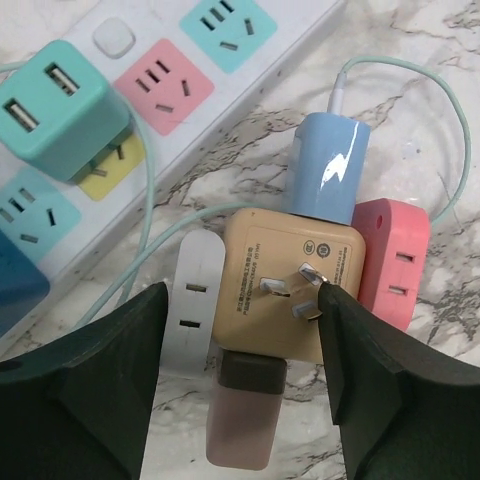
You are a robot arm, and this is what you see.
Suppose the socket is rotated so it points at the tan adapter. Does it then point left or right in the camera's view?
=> right
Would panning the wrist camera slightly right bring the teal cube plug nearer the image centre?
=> no
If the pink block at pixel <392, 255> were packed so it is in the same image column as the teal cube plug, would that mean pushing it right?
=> no
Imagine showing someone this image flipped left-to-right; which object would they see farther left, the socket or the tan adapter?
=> the tan adapter
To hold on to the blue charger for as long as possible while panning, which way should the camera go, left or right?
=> right
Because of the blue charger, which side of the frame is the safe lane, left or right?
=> left
